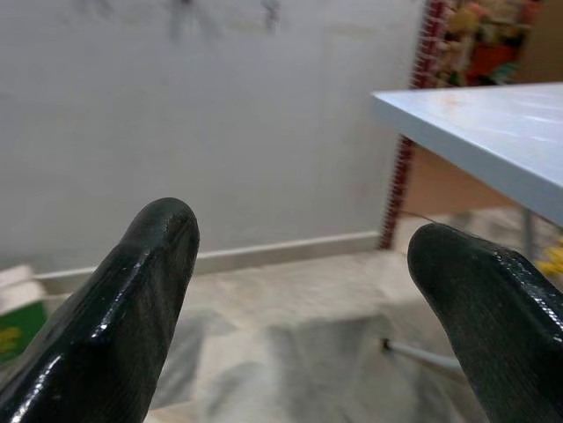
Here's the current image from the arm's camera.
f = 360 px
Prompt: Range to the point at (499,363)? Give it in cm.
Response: Depth: 6.8 cm.

